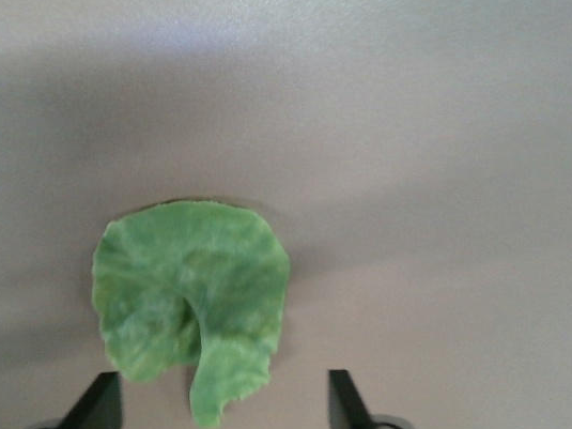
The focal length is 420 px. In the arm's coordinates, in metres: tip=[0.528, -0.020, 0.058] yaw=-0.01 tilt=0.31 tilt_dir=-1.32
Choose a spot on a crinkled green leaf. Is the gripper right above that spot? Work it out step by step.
Crinkled green leaf: at (191, 274)
Spot straight below the gripper: (221, 291)
Gap right in the picture ≈ -0.015 m
Gap up in the picture ≈ 0.012 m
Picture right, in the arm's axes = (cos(yaw), sin(yaw)) = (cos(-0.01), sin(-0.01)) = (1.000, -0.010)
Picture up, in the arm's axes = (-sin(yaw), cos(yaw)) = (0.010, 1.000)
Move = gap right × picture right + gap up × picture up = -0.015 × (1.000, -0.010) + 0.012 × (0.010, 1.000) = (-0.015, 0.012) m
Goal = tip + move = (0.528, -0.020) + (-0.015, 0.012) = (0.513, -0.008) m
Distance to move = √((-0.015)² + 0.012²) = 0.019 m
Lined up (within 0.02 m)? 0.019 < 0.02, so yes
